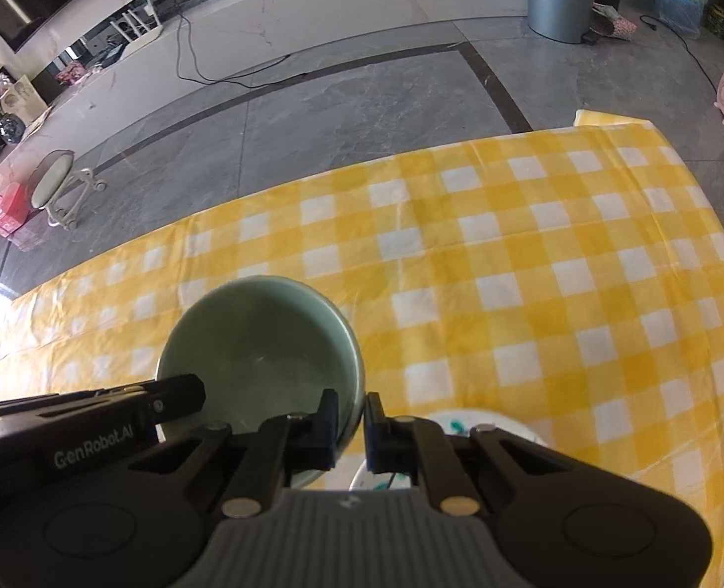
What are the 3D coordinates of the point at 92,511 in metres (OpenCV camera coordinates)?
(-0.046, 0.037, 0.043)

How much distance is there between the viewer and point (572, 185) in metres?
0.283

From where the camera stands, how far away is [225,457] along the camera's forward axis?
7.9 centimetres

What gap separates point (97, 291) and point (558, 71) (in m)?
1.294

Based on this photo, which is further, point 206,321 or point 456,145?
point 456,145

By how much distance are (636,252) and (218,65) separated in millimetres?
1475

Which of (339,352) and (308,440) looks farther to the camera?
(339,352)

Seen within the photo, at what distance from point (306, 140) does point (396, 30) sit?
2.185 ft

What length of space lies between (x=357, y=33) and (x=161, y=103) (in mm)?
842

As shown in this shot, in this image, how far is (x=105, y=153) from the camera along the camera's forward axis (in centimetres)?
126.5

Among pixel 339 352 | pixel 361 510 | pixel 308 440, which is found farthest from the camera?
pixel 339 352

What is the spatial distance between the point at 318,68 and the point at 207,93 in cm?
47.0

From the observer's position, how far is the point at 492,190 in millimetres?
296

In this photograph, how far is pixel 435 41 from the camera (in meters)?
1.063

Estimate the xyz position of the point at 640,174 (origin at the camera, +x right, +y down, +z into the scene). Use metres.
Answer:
(0.270, -0.119, 0.273)

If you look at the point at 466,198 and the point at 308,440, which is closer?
the point at 308,440

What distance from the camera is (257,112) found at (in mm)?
1069

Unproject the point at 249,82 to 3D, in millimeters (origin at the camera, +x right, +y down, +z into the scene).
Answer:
(-408, -787, 1174)

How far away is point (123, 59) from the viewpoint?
101.1 cm

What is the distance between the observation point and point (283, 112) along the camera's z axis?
1.039 metres

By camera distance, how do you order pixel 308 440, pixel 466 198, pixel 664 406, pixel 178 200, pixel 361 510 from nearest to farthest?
pixel 361 510, pixel 308 440, pixel 664 406, pixel 466 198, pixel 178 200

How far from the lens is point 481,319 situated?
256 millimetres

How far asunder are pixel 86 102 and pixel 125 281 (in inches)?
56.43
